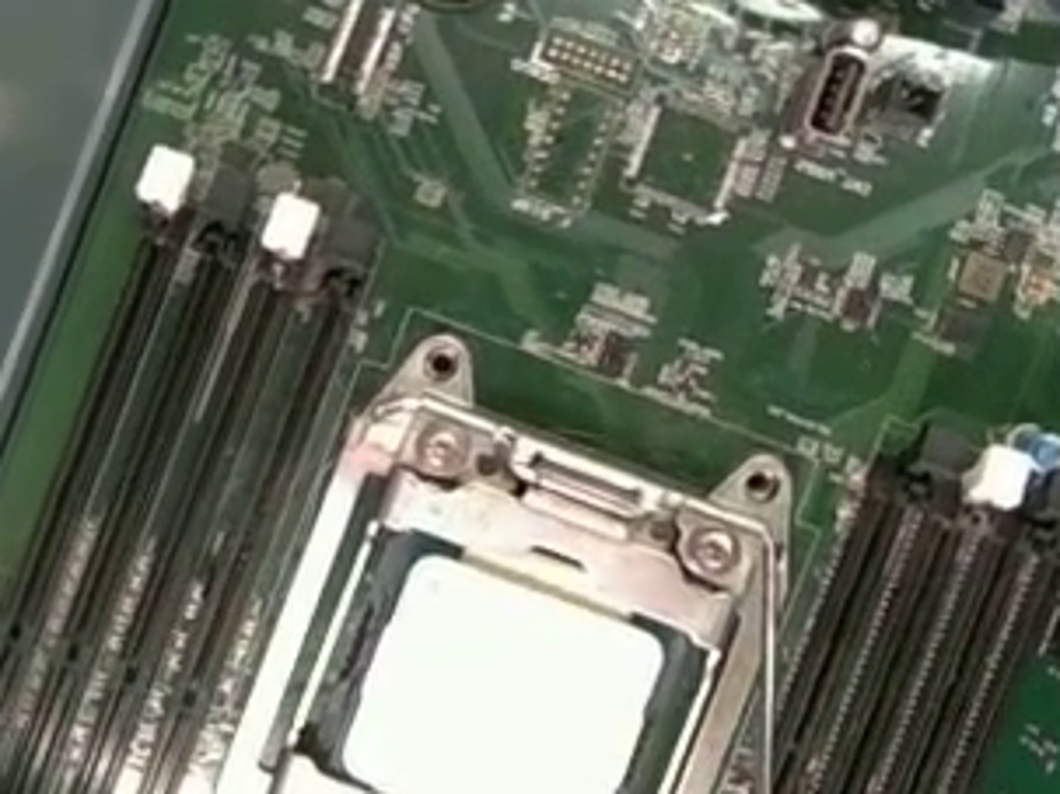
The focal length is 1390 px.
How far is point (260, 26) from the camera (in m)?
0.229
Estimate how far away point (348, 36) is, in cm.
22.8
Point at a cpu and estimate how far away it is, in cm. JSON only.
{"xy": [505, 701], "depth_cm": 22.0}
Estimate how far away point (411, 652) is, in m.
0.220
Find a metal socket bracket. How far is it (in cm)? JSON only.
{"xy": [575, 491], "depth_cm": 22.2}
